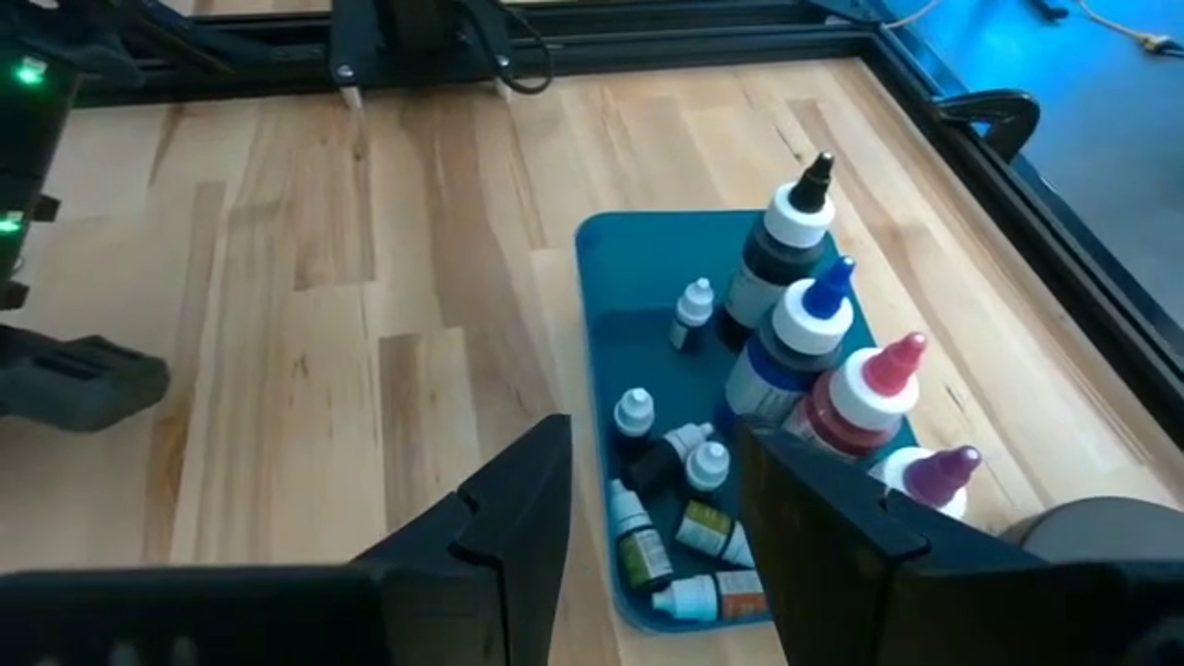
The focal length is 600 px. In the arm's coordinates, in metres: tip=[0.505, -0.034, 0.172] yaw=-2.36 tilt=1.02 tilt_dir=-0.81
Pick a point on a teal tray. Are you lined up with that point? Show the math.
Teal tray: at (642, 250)
Spot straight below the gripper: (613, 638)
Offset right in the picture ≈ 0.013 m
Offset up in the picture ≈ 0.170 m
Picture right, in the arm's axes = (cos(yaw), sin(yaw)) = (cos(-2.36), sin(-2.36)) = (-0.710, -0.704)
Picture up, in the arm's axes = (-sin(yaw), cos(yaw)) = (0.704, -0.710)
Move = offset right × picture right + offset up × picture up = 0.013 × (-0.710, -0.704) + 0.170 × (0.704, -0.710) = (0.110, -0.130) m
Goal = tip + move = (0.505, -0.034) + (0.110, -0.130) = (0.615, -0.164) m
Length of the move = √(0.110² + (-0.130)²) = 0.170 m
Lined up (within 0.02 m)? 0.170 ≥ 0.02, so no
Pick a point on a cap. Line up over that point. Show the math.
Cap: at (709, 461)
Spot straight below the gripper: (613, 638)
Offset right in the picture ≈ 0.038 m
Offset up in the picture ≈ 0.060 m
Picture right, in the arm's axes = (cos(yaw), sin(yaw)) = (cos(-2.36), sin(-2.36)) = (-0.710, -0.704)
Picture up, in the arm's axes = (-sin(yaw), cos(yaw)) = (0.704, -0.710)
Move = offset right × picture right + offset up × picture up = 0.038 × (-0.710, -0.704) + 0.060 × (0.704, -0.710) = (0.015, -0.069) m
Goal = tip + move = (0.505, -0.034) + (0.015, -0.069) = (0.520, -0.103) m
Length of the move = √(0.015² + (-0.069)²) = 0.071 m
Lined up already (within 0.02 m)? 0.071 ≥ 0.02, so no
